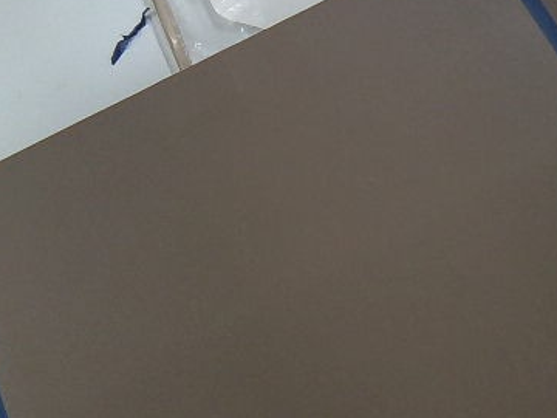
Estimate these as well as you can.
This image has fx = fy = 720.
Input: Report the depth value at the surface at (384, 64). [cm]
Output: 45.7 centimeters.
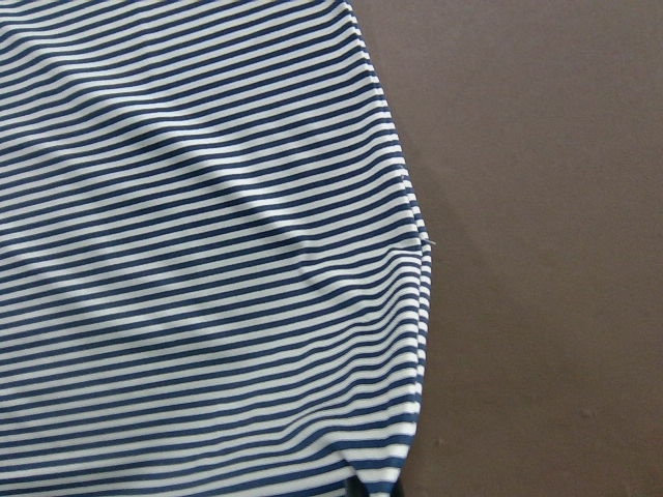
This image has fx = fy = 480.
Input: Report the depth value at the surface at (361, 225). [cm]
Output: 23.1 centimeters.
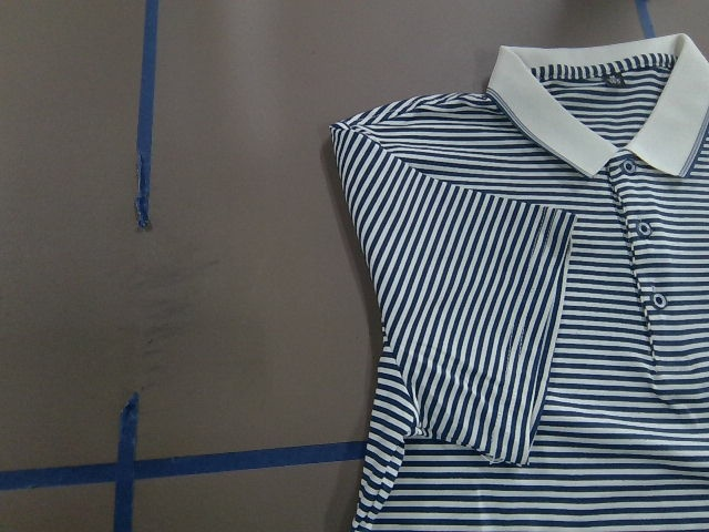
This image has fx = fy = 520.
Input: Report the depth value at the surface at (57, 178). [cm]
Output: 34.2 centimeters.
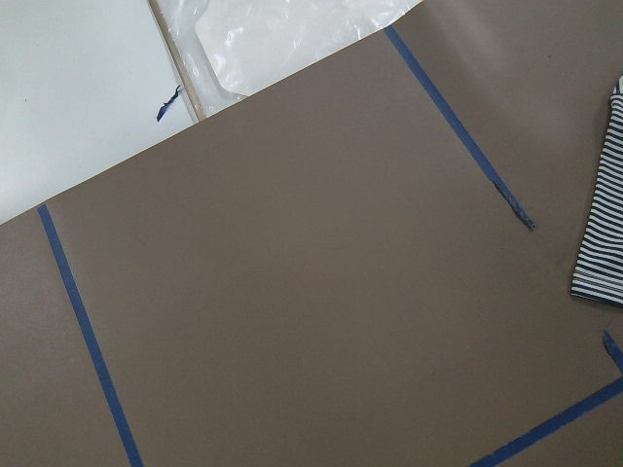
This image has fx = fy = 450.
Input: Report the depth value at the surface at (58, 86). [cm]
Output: 60.7 centimeters.
